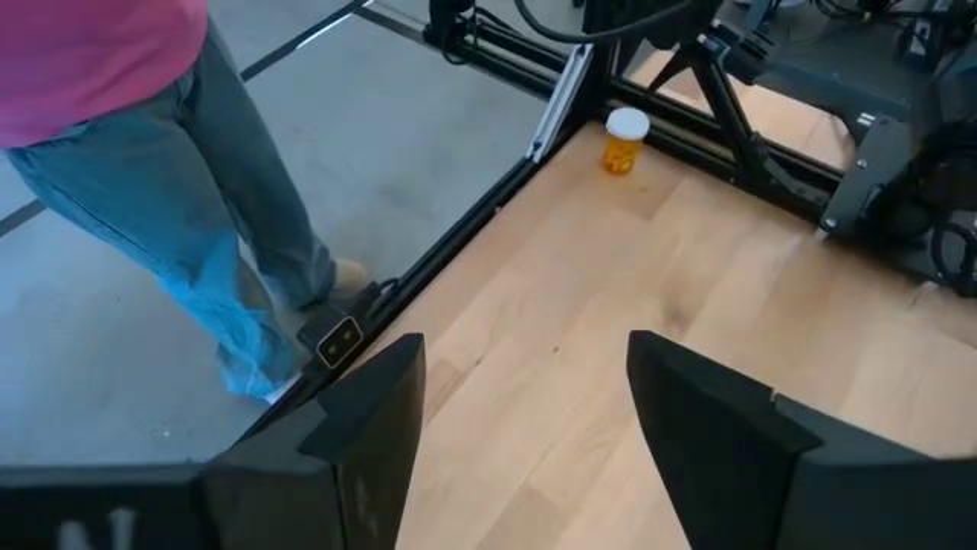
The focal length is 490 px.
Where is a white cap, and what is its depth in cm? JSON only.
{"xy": [629, 122], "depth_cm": 54.2}
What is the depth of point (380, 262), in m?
1.471
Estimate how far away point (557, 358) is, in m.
0.468
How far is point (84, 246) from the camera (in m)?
1.578
